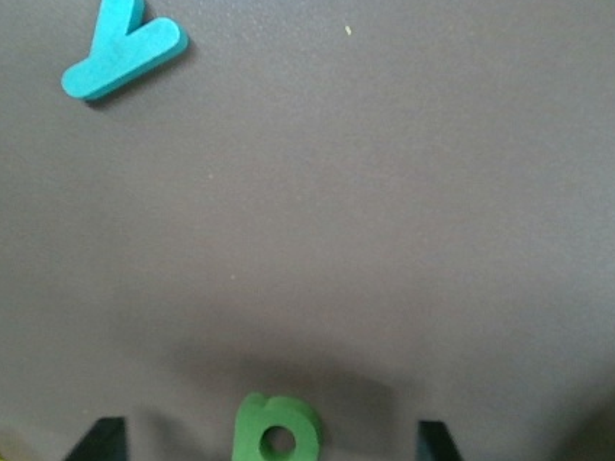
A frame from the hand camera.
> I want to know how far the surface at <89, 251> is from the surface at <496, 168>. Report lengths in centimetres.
I'd say 11.7 centimetres.
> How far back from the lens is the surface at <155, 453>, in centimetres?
16.7 centimetres.
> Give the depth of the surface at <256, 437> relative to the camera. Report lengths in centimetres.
Depth: 15.9 centimetres.
